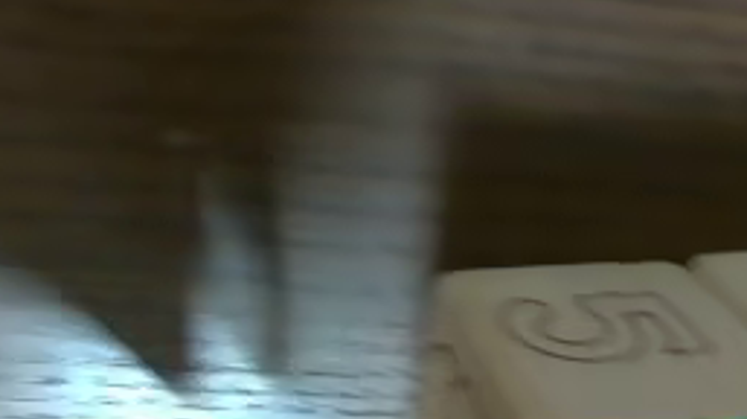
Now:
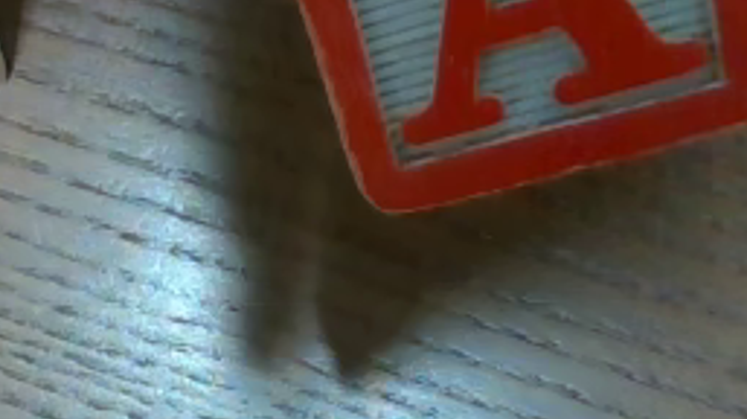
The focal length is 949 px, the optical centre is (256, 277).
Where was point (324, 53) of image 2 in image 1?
moved
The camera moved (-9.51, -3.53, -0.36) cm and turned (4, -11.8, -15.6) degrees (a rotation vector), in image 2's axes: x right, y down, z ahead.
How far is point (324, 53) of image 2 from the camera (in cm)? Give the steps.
In image 1: it moved, so can't triangulate
Depth: about 6.7 cm
